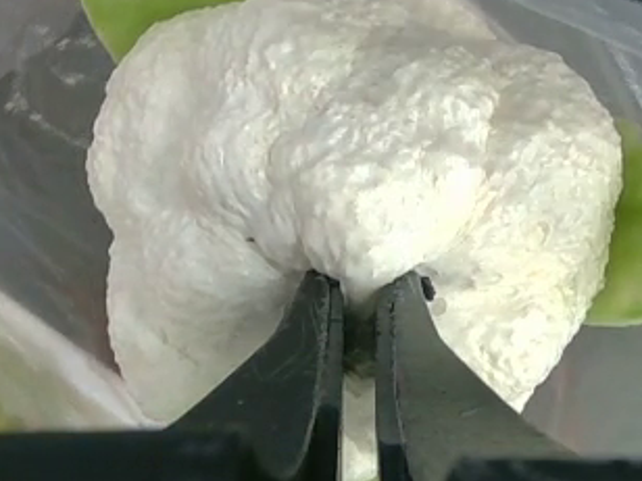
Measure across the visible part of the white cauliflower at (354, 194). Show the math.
Actual size ≈ 10.4 cm
Endpoints: (96, 205), (620, 183)
Size in pixels = √((620 − 96)² + (205 − 183)²) = 524 px
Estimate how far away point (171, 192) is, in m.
0.154
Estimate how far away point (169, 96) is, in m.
0.155
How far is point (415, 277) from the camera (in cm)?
13.7
